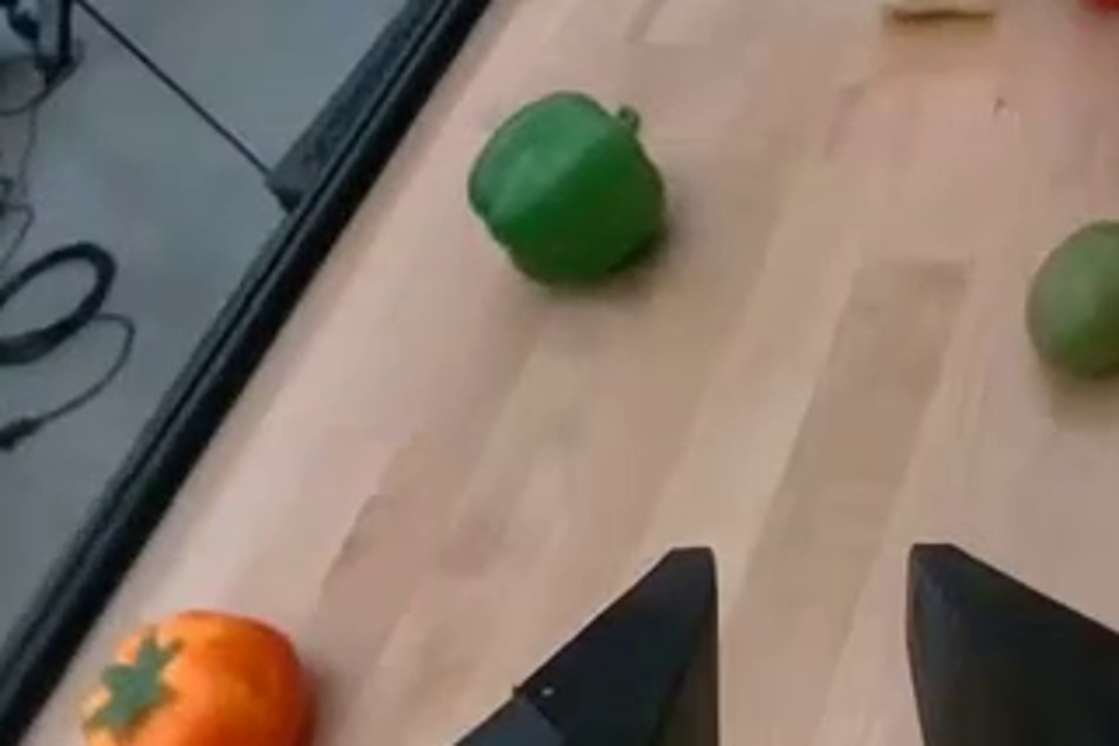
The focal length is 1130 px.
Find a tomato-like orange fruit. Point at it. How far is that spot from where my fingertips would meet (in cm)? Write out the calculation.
Where the fingertips would meet: pixel (803, 613), depth: about 11.0 cm
Tomato-like orange fruit: pixel (196, 705), depth: about 41.5 cm
Ahead = object depth - fingertip depth = 41.5 - 11.0 = 30.5 cm
Right of the fingertips: about -19.5 cm
Down from the fingertips: about 8.8 cm
Total distance = sqrt(ahead^2 + right^2 + down^2) = sqrt(30.5^2 + (-19.5)^2 + 8.8^2) = 37.3 cm
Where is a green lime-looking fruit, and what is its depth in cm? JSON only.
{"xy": [1096, 311], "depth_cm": 40.8}
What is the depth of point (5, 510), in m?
1.91
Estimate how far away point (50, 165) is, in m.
2.47
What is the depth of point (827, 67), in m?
0.57
